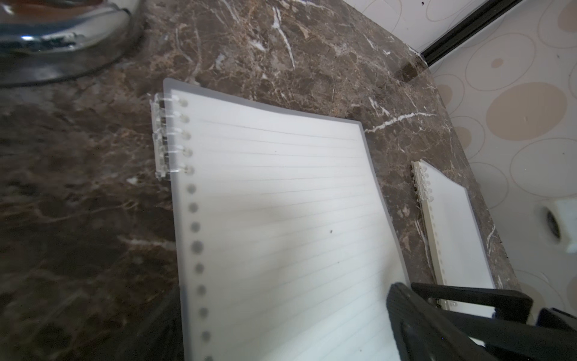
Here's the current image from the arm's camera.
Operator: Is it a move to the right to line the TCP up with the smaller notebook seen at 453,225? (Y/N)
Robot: Y
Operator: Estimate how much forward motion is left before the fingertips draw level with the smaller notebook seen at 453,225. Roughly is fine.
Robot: Close to 6 in.
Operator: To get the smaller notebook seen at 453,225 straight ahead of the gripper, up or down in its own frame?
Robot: Go down.
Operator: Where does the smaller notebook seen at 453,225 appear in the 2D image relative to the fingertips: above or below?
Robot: The smaller notebook seen at 453,225 appears above the fingertips in the 2D image.
